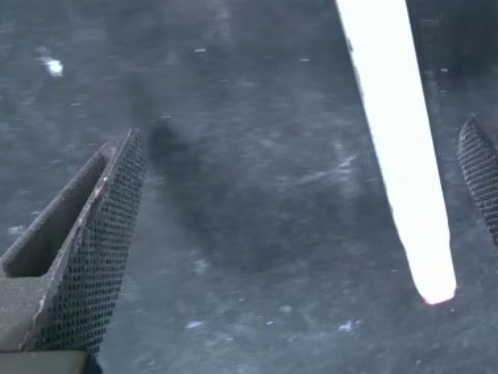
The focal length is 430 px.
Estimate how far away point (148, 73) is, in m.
0.126
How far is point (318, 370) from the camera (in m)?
0.187
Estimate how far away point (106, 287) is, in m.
0.092
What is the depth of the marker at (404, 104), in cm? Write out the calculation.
Actual span ~ 2.0 cm
Edge pixels: (366, 113), (426, 100)
Apparent span = sqrt((426 - 366)**2 + (113 - 100)**2) = 61 px
Depth = focal length * actual span / apparent span = 430 * 2.0 / 61 = 14.1 cm
